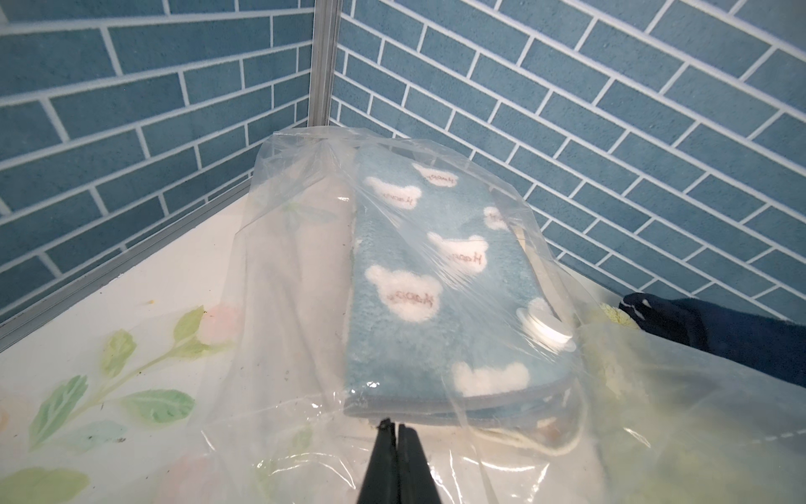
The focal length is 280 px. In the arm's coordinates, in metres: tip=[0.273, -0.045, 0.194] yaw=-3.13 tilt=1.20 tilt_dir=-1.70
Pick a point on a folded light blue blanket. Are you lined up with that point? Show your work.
Folded light blue blanket: at (436, 279)
Spot straight below the gripper: (320, 487)
Error right in the image ≈ 0.075 m
Error up in the image ≈ 0.146 m
Image right, in the arm's axes = (cos(yaw), sin(yaw)) = (cos(-3.13), sin(-3.13)) = (-1.000, -0.012)
Image up, in the arm's axes = (-sin(yaw), cos(yaw)) = (0.012, -1.000)
Move = error right × image right + error up × image up = 0.075 × (-1.000, -0.012) + 0.146 × (0.012, -1.000) = (-0.073, -0.147) m
Goal = tip + move = (0.273, -0.045) + (-0.073, -0.147) = (0.200, -0.192) m
Distance to move = √((-0.073)² + (-0.147)²) = 0.164 m
Lined up (within 0.02 m)? 0.164 ≥ 0.02, so no
